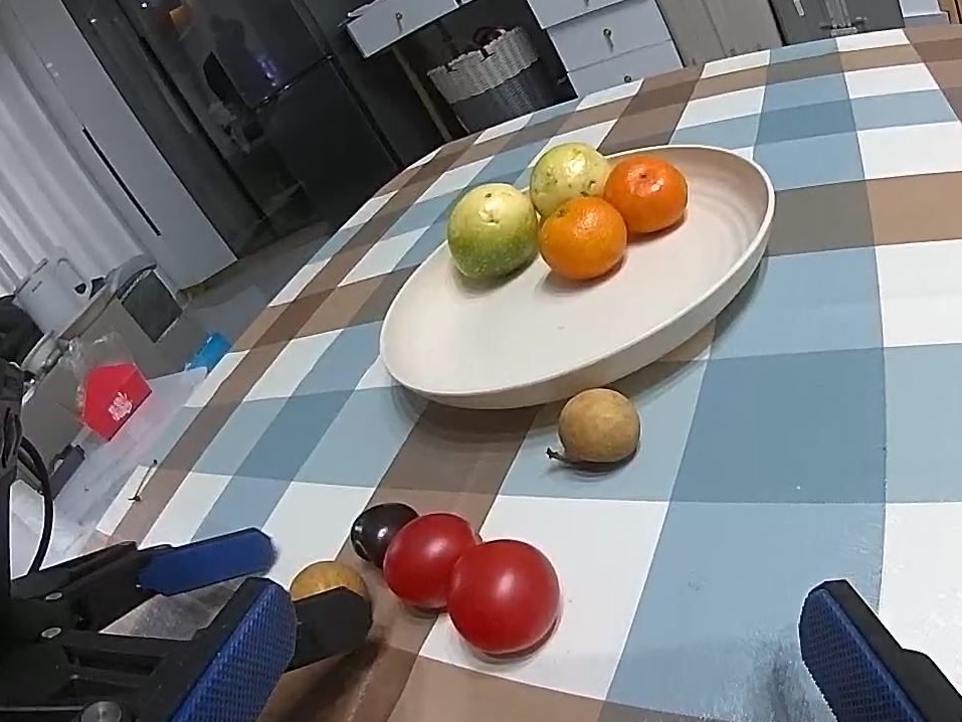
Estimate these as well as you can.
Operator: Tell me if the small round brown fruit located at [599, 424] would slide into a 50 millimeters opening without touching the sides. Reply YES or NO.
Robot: YES
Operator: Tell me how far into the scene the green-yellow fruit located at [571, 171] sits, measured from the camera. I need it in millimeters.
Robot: approx. 331 millimeters
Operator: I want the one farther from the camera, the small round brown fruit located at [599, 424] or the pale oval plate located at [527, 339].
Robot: the pale oval plate
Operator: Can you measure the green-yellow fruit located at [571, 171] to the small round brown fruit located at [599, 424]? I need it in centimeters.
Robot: approx. 18.4 centimeters
